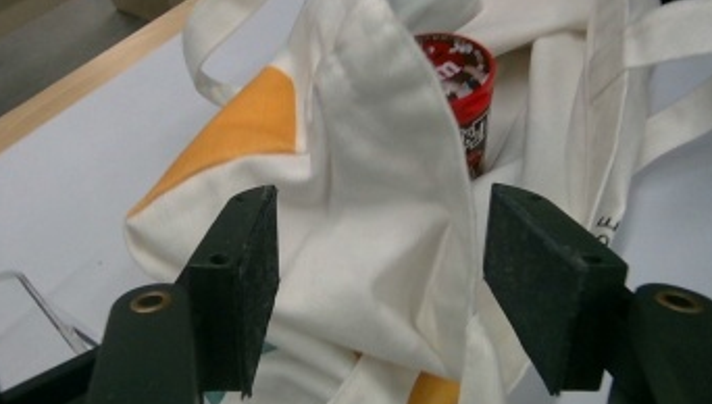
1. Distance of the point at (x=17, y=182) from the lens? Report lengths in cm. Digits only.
33.2
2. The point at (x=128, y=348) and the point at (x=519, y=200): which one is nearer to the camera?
point at (x=128, y=348)
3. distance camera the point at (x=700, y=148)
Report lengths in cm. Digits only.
27.1
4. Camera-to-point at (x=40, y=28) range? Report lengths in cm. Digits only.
183.0
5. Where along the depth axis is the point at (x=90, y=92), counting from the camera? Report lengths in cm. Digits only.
43.2
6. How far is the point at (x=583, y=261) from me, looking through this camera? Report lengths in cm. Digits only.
7.3
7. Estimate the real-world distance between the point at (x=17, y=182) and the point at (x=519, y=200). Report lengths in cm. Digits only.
37.7
